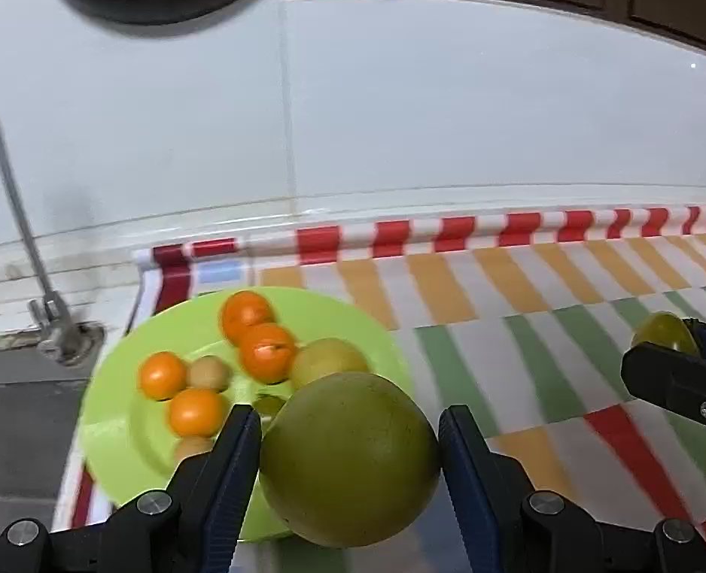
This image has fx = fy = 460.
Estimate the true distance between the surface at [20, 407] and the surface at [293, 329]. (Unit: centimeters) Digits only. 25.1
What's the range from the camera to the surface at [21, 62], in centimeters? Digits only. 29.6
how far away is the surface at [147, 393] from the camera in this shot
(Unit: centimeters) Digits only. 28.3
distance from camera to the surface at [161, 522], in centimeters? Digits only. 6.6
how far between the surface at [391, 543] and the surface at [147, 393]
(Unit: centimeters) Digits only. 18.3
Estimate depth: the surface at [391, 543]. (Unit: centimeters) Digits only. 21.8
the depth at the surface at [511, 471], in centimeters? Digits only. 8.3
